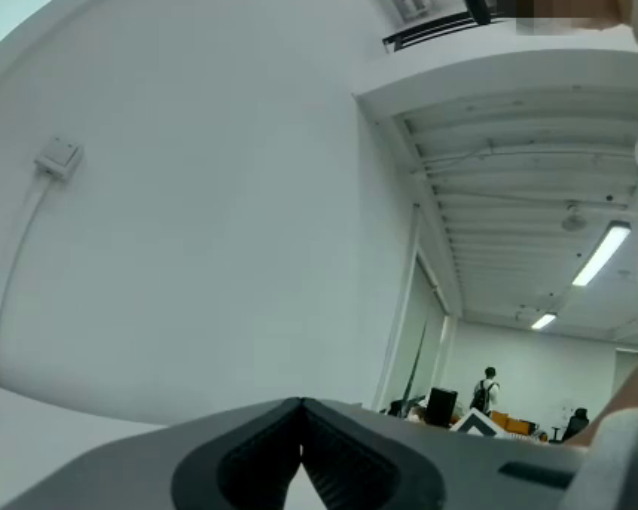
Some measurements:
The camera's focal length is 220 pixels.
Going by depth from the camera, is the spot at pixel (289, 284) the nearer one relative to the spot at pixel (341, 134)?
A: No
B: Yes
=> B: Yes
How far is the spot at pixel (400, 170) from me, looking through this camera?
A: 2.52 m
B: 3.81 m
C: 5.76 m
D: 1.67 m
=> D: 1.67 m
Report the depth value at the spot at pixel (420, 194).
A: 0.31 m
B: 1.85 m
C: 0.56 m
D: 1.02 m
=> B: 1.85 m
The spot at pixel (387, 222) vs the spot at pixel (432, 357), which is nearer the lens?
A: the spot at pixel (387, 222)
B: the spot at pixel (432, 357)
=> A: the spot at pixel (387, 222)
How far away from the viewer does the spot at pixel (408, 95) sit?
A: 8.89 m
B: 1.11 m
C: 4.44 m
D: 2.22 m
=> B: 1.11 m
